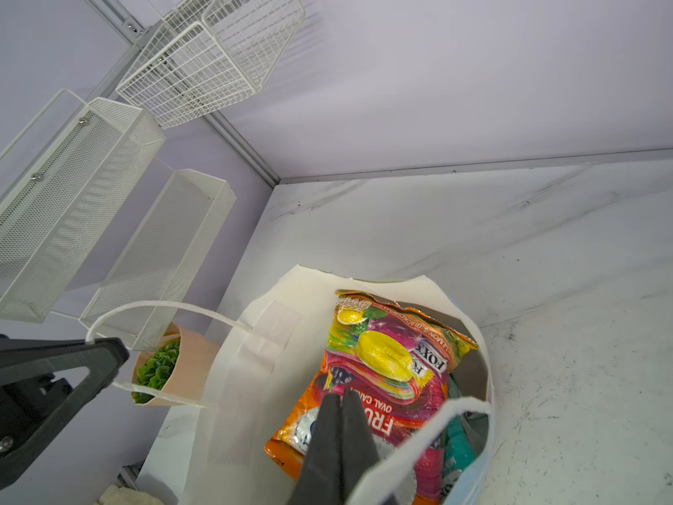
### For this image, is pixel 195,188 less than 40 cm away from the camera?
no

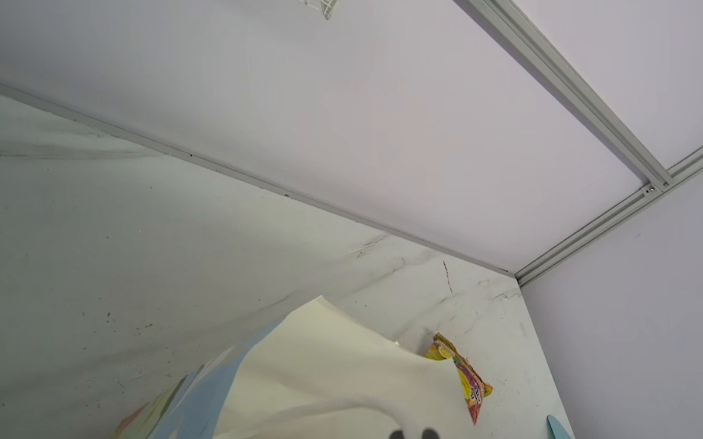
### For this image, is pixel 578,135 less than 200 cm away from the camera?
yes

